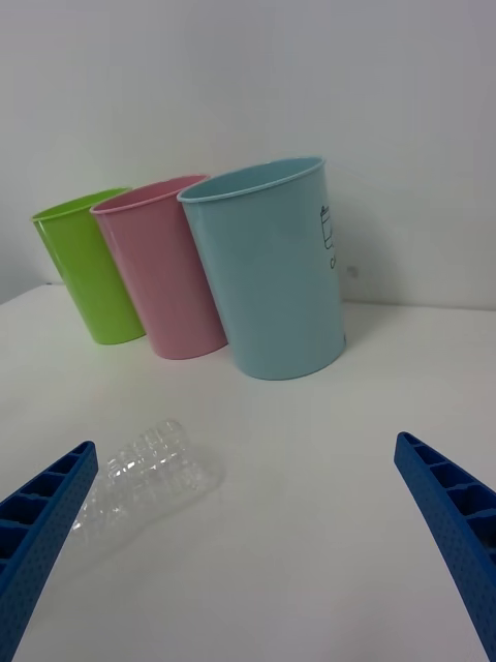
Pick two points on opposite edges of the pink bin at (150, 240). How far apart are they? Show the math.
Real span ≈ 26.8 cm
Edges: (147, 186), (186, 357)
Apparent span = √((186 - 147)² + (357 - 186)²) = 175 px
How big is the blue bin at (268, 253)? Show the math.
Real span ≈ 27.2 cm
Edges: (248, 167), (300, 376)
Apparent span = √((300 - 248)² + (376 - 167)²) = 215 px
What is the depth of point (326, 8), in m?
0.430
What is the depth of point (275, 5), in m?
0.455
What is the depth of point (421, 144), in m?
0.450
